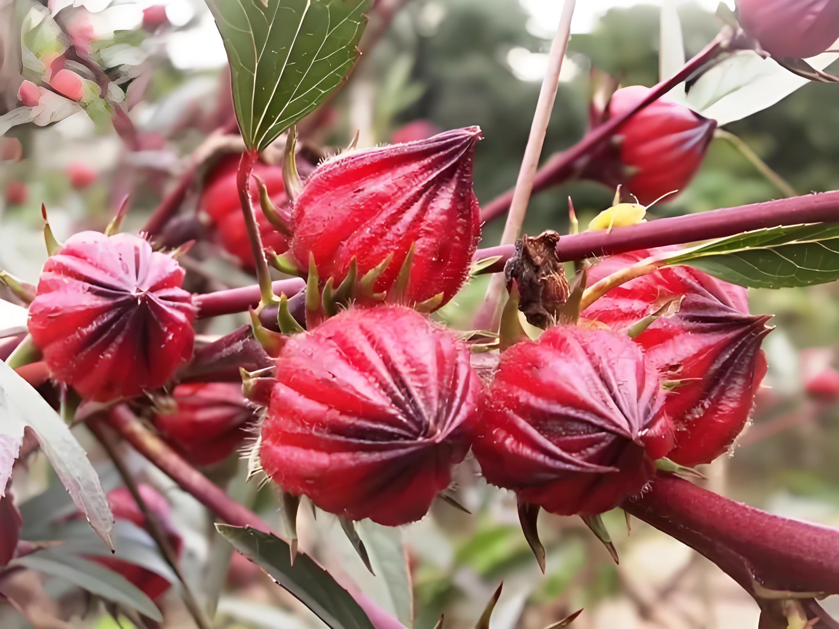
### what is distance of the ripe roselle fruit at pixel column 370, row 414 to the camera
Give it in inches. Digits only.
4.7

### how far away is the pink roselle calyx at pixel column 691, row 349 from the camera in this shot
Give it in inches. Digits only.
5.4

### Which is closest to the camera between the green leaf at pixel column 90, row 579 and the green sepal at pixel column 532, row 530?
green sepal

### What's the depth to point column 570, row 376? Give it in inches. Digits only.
4.8

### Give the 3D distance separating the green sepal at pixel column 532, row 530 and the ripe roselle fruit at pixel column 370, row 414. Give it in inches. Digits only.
1.1

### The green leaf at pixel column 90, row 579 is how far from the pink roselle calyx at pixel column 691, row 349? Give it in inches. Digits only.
5.1

